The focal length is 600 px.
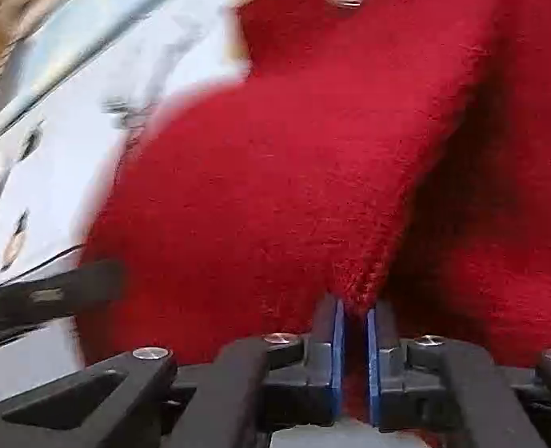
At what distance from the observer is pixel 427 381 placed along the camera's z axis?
9.3cm

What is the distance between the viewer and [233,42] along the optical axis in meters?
0.544

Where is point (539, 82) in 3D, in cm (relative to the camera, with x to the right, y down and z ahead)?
(13.0, -7.0, 26.9)

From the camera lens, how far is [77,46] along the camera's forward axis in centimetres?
88.6

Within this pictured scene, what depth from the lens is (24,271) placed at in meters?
0.672

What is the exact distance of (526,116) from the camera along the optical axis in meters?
0.266

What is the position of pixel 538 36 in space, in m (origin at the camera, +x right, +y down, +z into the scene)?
(0.137, -0.098, 0.281)

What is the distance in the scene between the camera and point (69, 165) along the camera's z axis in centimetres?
71.3

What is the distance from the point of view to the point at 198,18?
63.3 cm

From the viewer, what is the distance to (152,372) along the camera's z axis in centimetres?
9.0

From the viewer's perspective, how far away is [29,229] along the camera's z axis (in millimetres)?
721

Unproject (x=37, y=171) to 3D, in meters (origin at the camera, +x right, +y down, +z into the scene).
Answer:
(-0.333, -0.067, 0.787)
